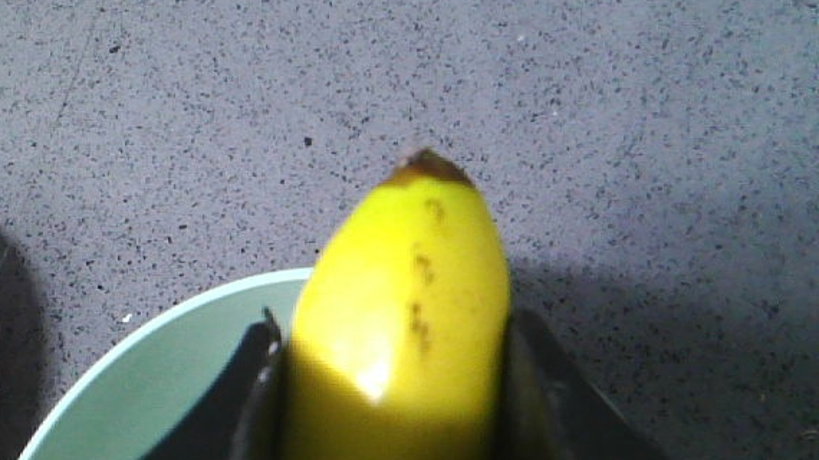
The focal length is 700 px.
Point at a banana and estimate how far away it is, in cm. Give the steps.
Pixel: (403, 309)
Edge pixels: (290, 335), (500, 360)
Span in the image = √((500 - 290)² + (360 - 335)²) = 211 px
Physical span ≈ 3.0 cm
Depth = focal length · physical span / span in the image = 700 · 3.0 / 211 = 10.0 cm
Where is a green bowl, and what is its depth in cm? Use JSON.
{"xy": [153, 377], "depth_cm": 21.9}
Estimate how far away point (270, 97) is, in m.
0.34
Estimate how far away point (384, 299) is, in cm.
9.5
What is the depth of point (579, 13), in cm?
31.6
